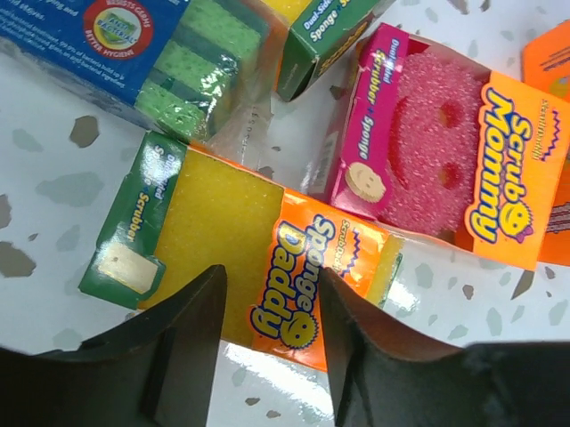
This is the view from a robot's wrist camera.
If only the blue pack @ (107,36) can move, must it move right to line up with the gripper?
Yes

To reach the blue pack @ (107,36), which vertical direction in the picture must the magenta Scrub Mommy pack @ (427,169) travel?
up

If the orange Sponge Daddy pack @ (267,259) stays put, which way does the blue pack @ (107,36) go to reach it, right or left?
right

